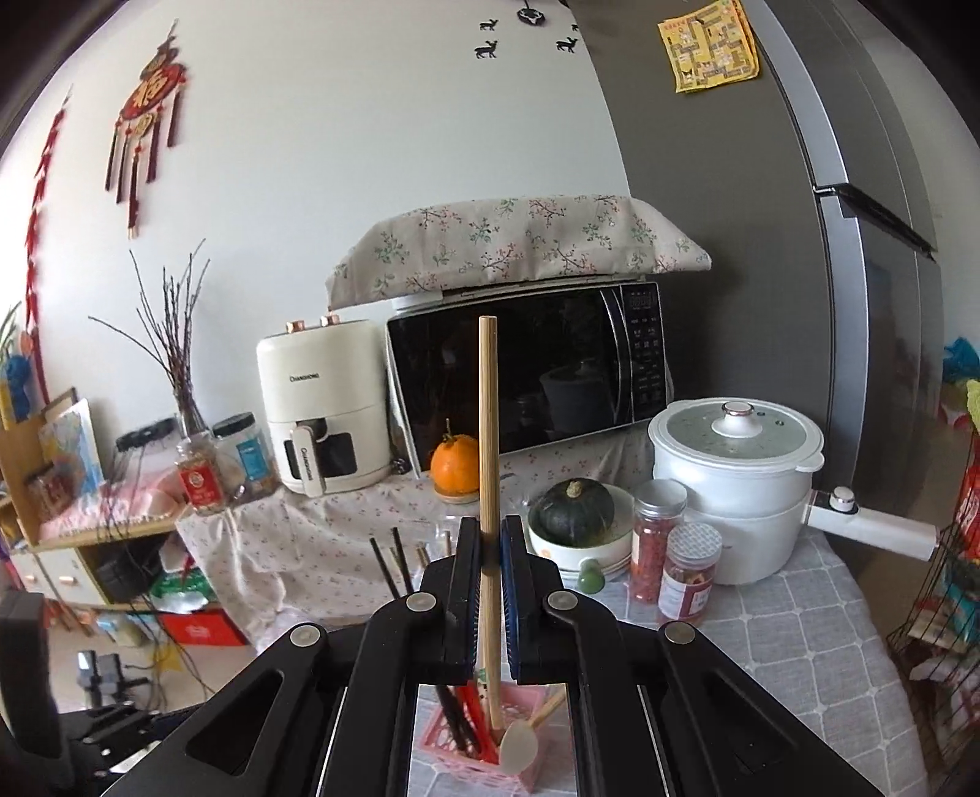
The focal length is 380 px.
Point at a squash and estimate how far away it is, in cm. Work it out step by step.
Position in the image: (573, 515)
Edges: (534, 503), (613, 519)
Apparent span = sqrt((613 - 534)^2 + (519 - 503)^2) = 81 px
True span ≈ 10.5 cm
Depth = focal length * true span / apparent span = 380 * 10.5 / 81 = 49.3 cm
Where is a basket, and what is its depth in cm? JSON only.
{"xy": [519, 701], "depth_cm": 23.5}
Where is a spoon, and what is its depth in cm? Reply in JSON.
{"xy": [519, 745], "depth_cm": 15.2}
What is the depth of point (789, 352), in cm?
48.3
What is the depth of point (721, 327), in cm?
63.8
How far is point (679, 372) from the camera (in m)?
0.817
